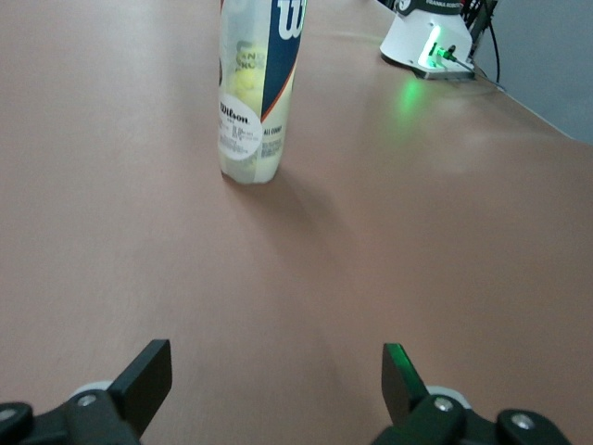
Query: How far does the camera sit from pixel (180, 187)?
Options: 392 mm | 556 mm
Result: 392 mm
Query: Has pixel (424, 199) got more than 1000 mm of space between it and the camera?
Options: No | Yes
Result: No
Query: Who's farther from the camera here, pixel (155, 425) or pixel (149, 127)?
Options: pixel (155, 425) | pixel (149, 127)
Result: pixel (149, 127)
